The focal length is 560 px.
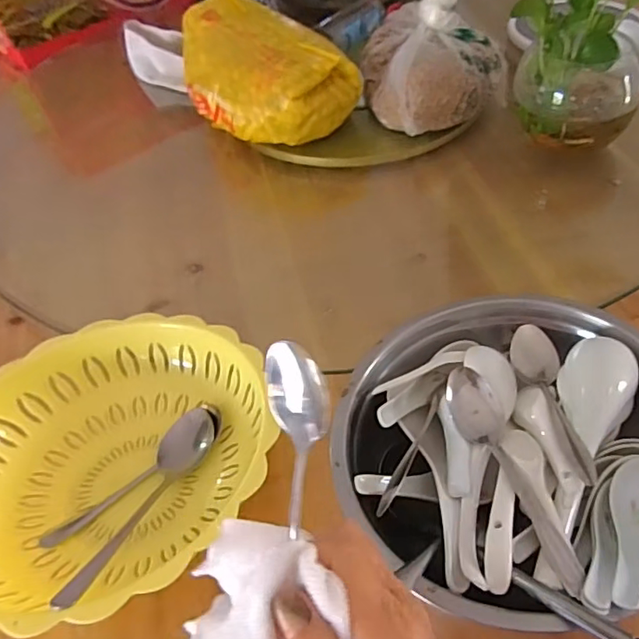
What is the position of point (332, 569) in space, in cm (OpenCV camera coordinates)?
(0.7, 9.9, 21.5)

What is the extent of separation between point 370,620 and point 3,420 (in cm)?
39.6

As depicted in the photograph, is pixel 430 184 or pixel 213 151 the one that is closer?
pixel 430 184

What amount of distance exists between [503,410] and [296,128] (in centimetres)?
46.1

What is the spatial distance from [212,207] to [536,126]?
0.40m

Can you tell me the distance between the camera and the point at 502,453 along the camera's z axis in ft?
1.20

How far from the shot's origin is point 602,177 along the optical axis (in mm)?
661

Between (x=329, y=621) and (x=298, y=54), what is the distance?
0.66 m

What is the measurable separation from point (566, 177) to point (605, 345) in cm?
36.5

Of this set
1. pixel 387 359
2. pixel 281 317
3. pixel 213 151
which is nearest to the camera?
pixel 387 359

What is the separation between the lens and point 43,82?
1.14 m

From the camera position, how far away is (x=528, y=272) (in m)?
0.57

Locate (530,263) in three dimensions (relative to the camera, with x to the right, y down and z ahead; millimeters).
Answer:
(232, -60, 576)

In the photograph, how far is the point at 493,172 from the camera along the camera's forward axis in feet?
2.32

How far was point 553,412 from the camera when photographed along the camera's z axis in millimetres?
383

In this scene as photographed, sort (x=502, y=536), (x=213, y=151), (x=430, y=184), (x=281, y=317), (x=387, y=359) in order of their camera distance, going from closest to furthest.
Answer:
1. (x=502, y=536)
2. (x=387, y=359)
3. (x=281, y=317)
4. (x=430, y=184)
5. (x=213, y=151)

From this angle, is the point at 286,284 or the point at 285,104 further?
the point at 285,104

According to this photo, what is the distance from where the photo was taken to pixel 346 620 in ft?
0.66

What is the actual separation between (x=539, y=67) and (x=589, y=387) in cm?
40.2

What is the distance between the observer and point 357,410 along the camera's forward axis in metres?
0.41

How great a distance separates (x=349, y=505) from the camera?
0.35 m

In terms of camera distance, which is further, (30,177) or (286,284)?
(30,177)

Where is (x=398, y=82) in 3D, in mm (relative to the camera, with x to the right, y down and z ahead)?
(104, -283, 698)
